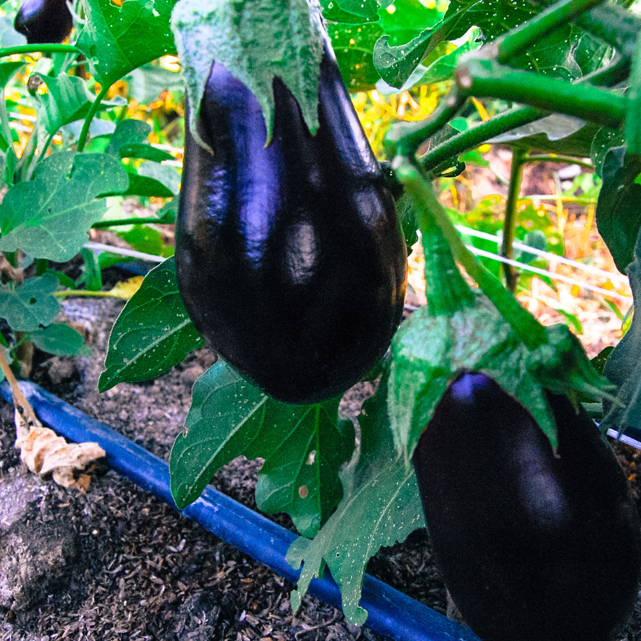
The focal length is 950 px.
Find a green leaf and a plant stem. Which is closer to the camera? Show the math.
Green leaf: pixel (362, 515), depth ≈ 55.7 cm
Plant stem: pixel (475, 268), depth ≈ 34.5 cm
Compare the depths: 34.5 < 55.7
Closer: plant stem
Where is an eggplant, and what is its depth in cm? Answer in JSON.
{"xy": [288, 240], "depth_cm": 37.9}
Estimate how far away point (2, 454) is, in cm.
78.3
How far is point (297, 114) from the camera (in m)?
0.374
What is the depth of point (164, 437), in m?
0.822
